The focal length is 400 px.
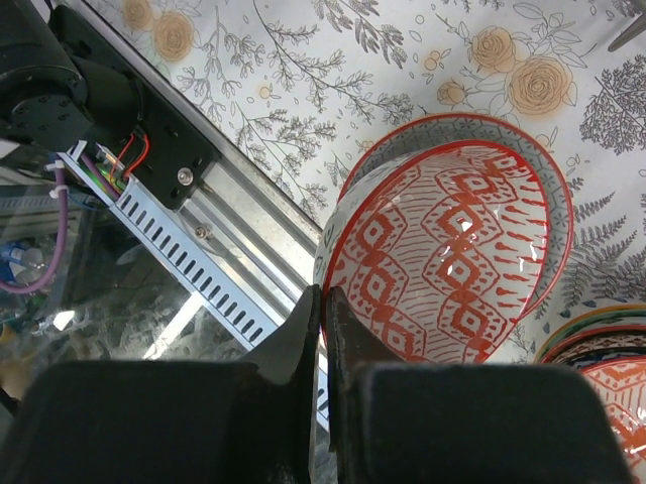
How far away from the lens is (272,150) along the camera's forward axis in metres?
0.328

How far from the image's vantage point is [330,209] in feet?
1.059

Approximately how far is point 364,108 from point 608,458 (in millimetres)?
300

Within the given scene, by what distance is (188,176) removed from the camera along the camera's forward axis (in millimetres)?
339

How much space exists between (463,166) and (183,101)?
265 mm

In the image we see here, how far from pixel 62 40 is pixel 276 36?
0.198 metres

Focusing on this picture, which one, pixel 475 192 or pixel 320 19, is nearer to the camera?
pixel 475 192

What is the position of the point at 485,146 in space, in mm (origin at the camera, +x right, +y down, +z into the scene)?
(66, -42, 164)

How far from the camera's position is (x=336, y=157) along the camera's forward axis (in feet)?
1.033

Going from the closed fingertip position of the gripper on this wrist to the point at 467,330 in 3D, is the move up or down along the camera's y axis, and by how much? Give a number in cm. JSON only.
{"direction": "down", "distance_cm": 2.2}

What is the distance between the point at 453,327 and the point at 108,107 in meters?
0.292

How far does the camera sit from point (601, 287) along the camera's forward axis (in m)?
0.282

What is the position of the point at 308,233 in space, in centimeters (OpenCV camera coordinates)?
(-1.5, -1.1, 33.1)

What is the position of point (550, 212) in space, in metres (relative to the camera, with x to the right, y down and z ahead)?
(0.105, -0.016, 0.184)

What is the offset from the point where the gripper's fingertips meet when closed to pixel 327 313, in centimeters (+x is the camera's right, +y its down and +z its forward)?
(0.1, 0.2, -2.5)

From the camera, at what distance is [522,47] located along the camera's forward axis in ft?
0.886

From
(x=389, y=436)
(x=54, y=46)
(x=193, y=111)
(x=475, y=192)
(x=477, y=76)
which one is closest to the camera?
(x=389, y=436)

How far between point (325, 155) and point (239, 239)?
0.105m

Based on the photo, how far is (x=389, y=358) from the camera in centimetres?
8.4

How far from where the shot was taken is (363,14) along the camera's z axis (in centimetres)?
29.2

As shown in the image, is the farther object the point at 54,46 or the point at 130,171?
the point at 130,171

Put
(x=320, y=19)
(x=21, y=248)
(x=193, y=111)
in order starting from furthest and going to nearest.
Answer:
(x=21, y=248) → (x=193, y=111) → (x=320, y=19)

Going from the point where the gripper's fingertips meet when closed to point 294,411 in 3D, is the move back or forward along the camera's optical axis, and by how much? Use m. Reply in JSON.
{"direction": "back", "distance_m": 0.101}

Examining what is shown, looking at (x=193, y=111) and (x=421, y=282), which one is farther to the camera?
(x=193, y=111)

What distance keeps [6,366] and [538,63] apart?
23.71 inches

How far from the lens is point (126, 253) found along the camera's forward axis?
0.381 meters

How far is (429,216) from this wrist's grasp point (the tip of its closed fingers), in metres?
0.065
